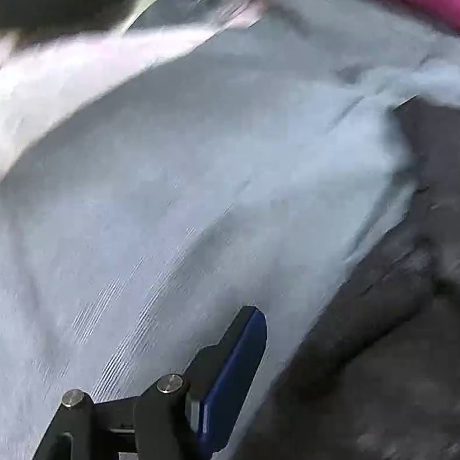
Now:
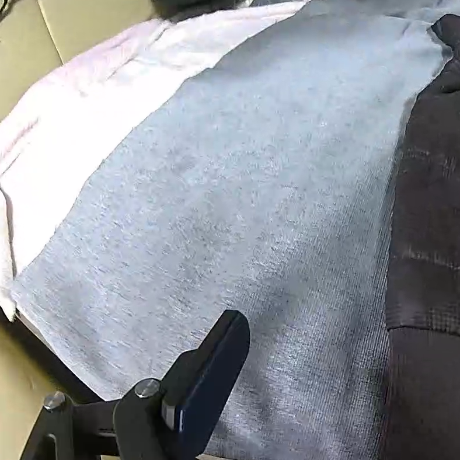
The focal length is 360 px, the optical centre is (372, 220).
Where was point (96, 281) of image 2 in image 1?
out of view
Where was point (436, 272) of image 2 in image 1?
out of view
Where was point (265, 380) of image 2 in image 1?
out of view
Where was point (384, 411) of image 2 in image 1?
out of view
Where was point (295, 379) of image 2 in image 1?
out of view
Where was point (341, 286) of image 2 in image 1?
out of view
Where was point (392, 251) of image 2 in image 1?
out of view
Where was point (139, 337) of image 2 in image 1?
out of view
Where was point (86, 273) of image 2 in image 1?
out of view
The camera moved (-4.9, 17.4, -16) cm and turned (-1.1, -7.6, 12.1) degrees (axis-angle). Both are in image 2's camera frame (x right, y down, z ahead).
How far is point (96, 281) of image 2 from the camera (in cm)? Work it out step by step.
In image 1: out of view, so can't triangulate
Depth by eye ≈ 17.2 cm
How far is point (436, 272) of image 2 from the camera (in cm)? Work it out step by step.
In image 1: out of view, so can't triangulate
Depth by eye ≈ 18.4 cm
